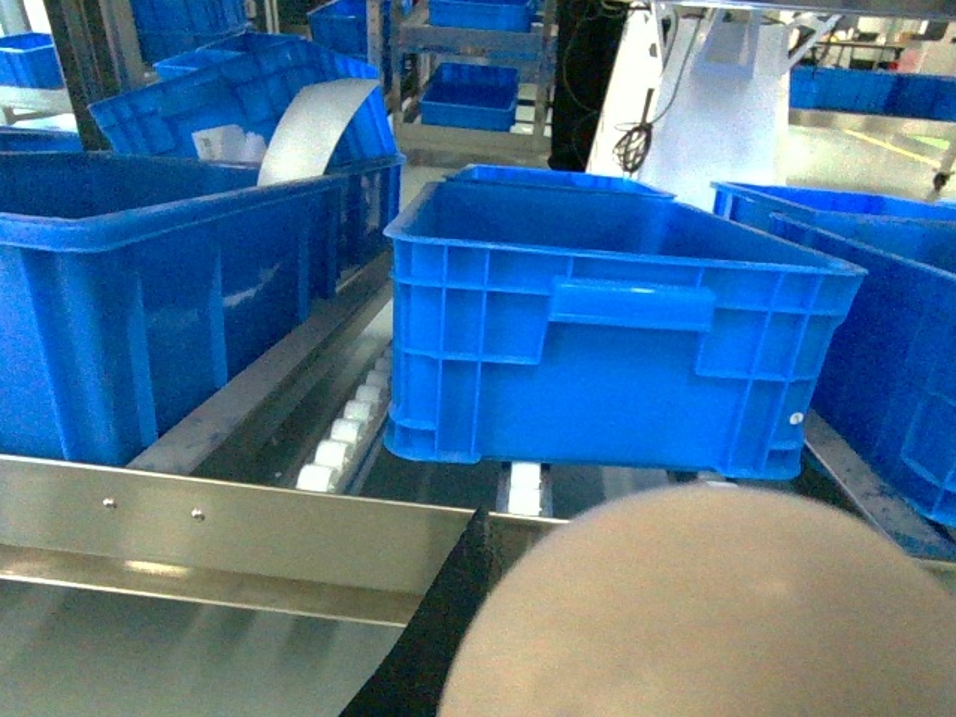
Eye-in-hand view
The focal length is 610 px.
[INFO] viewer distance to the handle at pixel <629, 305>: 38.3 cm
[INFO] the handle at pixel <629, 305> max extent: 10.3 cm
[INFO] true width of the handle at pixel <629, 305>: 2.8 cm
